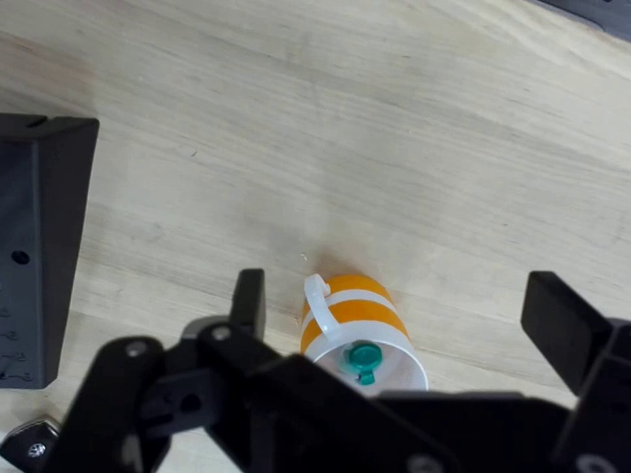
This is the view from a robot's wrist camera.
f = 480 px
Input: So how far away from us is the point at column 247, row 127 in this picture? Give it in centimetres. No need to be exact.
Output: roughly 29 cm
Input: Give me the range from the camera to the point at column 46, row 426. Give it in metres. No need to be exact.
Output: roughly 0.36 m
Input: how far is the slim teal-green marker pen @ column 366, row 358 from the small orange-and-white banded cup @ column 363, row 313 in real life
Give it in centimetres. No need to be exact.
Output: roughly 3 cm
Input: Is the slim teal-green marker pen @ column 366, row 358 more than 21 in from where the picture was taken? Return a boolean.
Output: false
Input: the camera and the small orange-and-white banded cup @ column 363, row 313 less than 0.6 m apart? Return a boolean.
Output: true
